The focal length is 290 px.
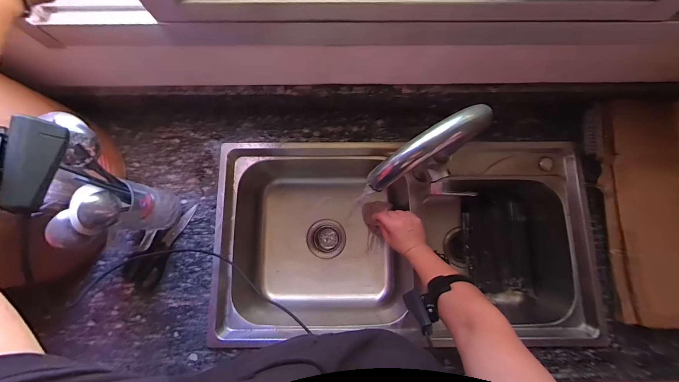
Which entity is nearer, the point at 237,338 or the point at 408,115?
the point at 237,338

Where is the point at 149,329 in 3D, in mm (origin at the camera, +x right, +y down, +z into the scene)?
(-394, 286, 593)

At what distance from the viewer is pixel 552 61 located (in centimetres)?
69.9

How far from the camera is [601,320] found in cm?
57.2

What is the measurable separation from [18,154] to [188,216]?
43.7 centimetres

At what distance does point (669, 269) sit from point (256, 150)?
0.972 meters

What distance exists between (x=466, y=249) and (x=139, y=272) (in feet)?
2.542

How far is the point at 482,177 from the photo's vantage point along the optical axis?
712mm

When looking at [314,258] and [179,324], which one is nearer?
[179,324]

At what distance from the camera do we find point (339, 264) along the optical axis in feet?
2.616

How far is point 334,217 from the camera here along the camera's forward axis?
82.5 centimetres

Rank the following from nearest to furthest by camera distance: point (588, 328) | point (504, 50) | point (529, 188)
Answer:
point (588, 328)
point (529, 188)
point (504, 50)

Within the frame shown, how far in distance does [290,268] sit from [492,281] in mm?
526

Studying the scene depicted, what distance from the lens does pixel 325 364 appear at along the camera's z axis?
9.15 inches

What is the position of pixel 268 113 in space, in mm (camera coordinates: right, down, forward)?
(-166, -181, 671)

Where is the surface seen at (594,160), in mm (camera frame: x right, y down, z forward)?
(543, -66, 609)

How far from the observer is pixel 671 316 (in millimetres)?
675

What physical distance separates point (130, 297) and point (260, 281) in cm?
27.4

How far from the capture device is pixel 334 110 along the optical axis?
0.679 m

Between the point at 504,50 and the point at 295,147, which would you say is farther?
the point at 504,50

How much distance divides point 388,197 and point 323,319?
1.166ft

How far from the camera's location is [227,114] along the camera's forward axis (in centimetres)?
65.4

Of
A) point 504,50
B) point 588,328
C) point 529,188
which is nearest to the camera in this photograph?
point 588,328
